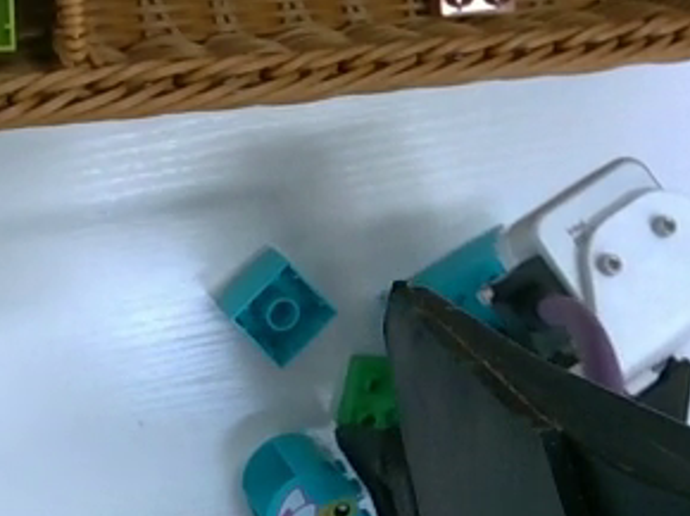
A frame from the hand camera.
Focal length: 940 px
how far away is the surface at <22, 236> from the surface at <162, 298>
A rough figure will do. 6 cm
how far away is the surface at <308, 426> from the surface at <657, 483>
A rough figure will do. 34 cm
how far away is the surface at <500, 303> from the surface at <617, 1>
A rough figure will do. 19 cm
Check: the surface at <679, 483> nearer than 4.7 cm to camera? No
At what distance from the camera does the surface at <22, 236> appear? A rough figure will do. 33 cm
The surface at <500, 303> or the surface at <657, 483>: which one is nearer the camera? The surface at <657, 483>
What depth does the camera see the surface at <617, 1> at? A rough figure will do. 39 cm
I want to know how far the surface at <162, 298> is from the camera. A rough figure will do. 36 cm
